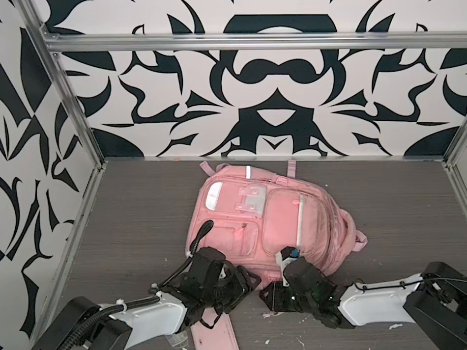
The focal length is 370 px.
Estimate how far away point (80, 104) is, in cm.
111.9
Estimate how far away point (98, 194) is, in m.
1.192
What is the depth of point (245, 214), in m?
1.023
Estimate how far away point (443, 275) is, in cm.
52.8
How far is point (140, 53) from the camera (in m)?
1.005
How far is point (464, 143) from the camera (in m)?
1.201
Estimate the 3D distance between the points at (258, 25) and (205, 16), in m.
0.133
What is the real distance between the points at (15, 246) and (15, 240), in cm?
1.4
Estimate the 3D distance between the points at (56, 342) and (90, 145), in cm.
87.3
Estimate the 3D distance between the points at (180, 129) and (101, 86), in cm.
25.5
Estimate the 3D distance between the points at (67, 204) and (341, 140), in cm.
89.5
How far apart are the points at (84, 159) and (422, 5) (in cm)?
109.4
